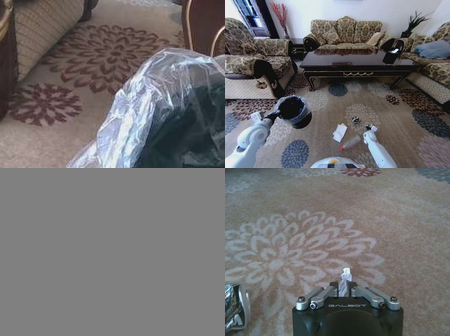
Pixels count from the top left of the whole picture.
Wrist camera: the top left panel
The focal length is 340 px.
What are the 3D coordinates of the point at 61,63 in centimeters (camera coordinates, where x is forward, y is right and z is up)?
(119.7, -18.3, 7.1)

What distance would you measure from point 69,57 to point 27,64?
257 mm

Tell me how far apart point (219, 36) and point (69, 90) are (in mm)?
476

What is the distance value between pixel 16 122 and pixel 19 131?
4.3 cm

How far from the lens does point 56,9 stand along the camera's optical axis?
1142 millimetres

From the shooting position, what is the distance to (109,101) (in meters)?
1.02

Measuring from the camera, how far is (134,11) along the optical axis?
1.75 m

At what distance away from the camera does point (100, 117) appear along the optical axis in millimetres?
947

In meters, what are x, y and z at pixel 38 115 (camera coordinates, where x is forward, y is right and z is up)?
(0.926, -0.205, -0.088)

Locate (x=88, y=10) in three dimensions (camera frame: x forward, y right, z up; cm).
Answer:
(152.5, -10.8, 32.4)

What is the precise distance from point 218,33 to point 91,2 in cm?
83.5

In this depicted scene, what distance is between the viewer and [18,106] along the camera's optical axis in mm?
952

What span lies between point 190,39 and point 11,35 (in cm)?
43.1

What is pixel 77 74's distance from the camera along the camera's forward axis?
114.3cm

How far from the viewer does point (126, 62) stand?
4.115ft

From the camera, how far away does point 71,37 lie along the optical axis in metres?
1.39

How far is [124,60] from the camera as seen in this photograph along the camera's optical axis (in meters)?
1.27
